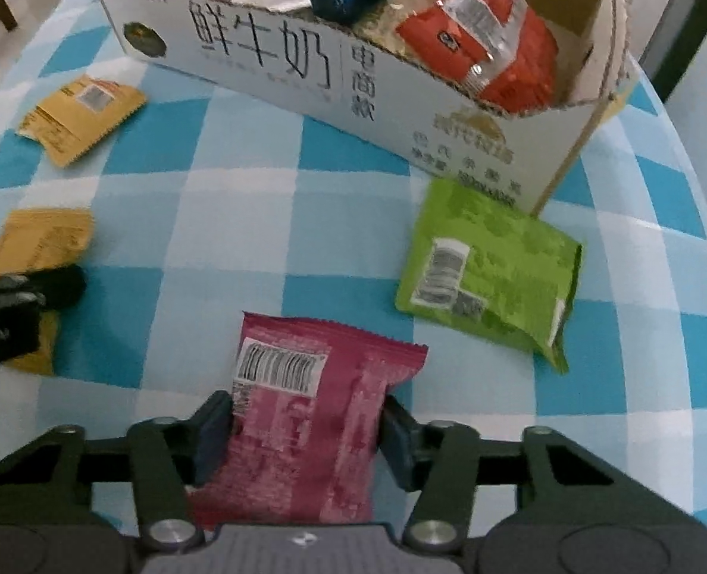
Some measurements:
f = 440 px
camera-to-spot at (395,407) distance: 127 millimetres.
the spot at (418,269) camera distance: 181 millimetres.
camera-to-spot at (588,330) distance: 190 millimetres.
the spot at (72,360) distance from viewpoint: 167 millimetres.
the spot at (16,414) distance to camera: 155 millimetres.
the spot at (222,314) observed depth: 179 millimetres.
